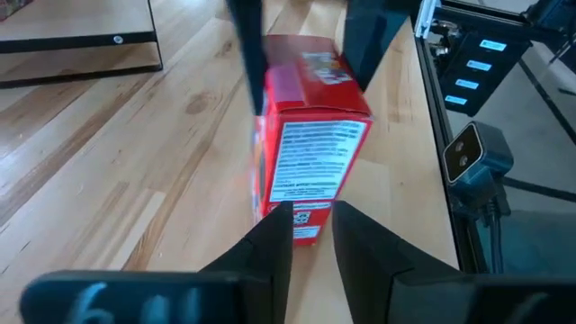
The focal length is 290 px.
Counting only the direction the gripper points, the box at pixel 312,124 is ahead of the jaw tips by 0.9 inches.
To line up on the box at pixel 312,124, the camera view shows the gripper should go up.
